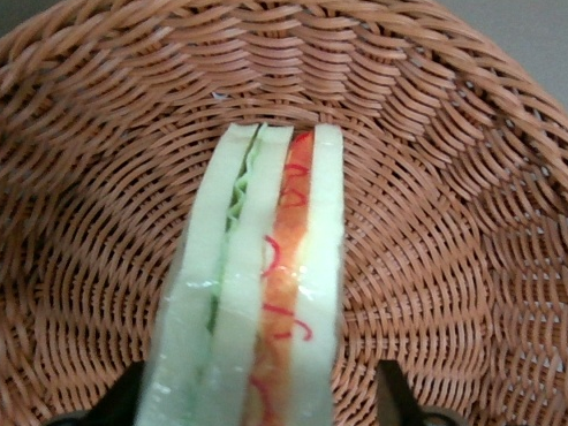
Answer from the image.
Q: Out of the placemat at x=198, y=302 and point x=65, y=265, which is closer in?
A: Placemat not visible.
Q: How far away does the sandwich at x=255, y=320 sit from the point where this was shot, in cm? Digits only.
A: 12.2
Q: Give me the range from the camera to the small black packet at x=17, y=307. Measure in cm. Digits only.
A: Not in frame.
